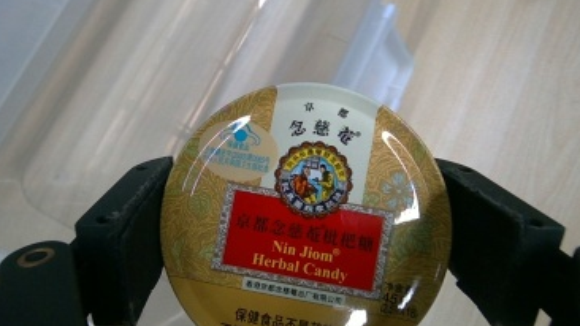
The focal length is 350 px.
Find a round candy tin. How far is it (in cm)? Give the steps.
Position in the image: (306, 225)
Opposite edges: (162, 215), (449, 215)
Span in pixels = 449 - 162 = 287 px
Physical span ≈ 6.6 cm
Distance from the camera = focal length · physical span / span in pixels = 350 · 6.6 / 287 = 8.0 cm
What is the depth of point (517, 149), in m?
0.245
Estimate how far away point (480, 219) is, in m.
0.076
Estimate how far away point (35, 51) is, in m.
0.266
